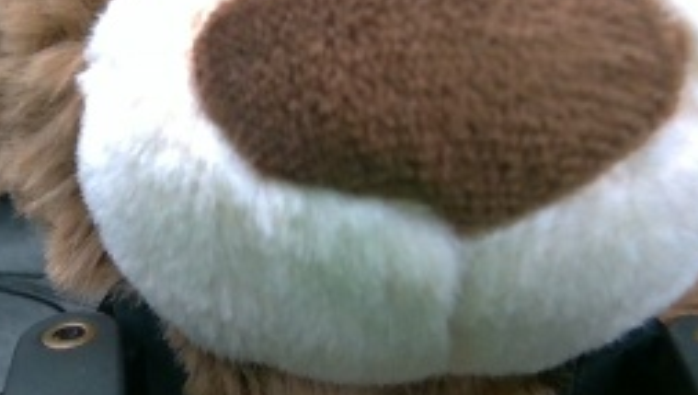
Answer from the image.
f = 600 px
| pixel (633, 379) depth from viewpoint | 3.0 in |
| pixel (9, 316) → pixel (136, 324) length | 61.1 in |
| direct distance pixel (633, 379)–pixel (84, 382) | 2.6 in |
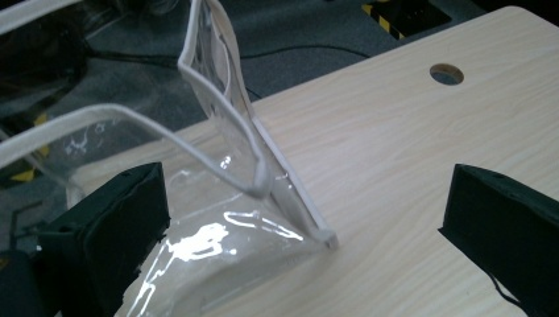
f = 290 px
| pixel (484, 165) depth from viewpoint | 13.7 in |
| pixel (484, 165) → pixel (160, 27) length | 68.2 in |
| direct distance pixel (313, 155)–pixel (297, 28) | 53.9 in |
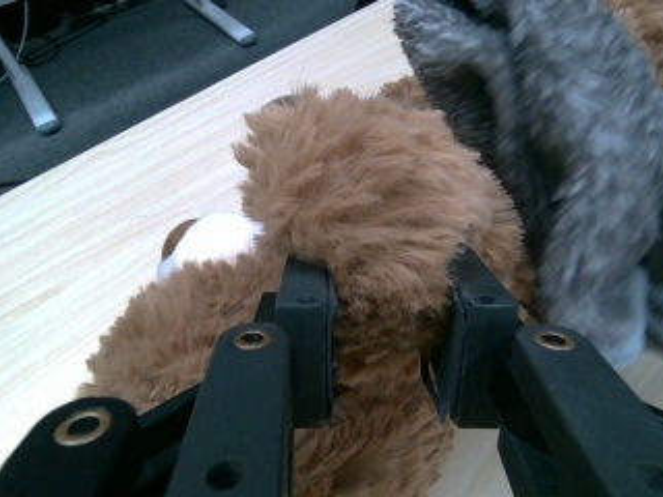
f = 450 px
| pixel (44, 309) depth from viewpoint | 10.5 in |
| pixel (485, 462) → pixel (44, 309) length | 10.0 in |
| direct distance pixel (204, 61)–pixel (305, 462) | 69.5 in |
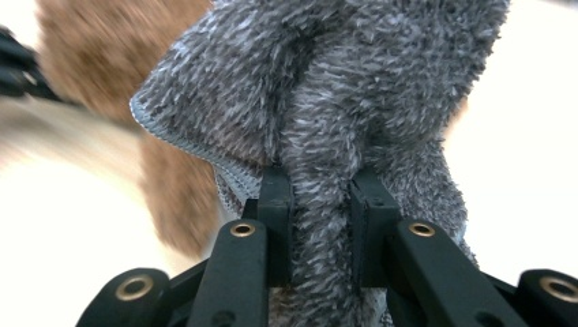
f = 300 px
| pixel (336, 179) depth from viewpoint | 3.5 in |
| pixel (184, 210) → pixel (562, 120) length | 13.7 in |
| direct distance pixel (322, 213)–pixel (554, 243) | 9.3 in |
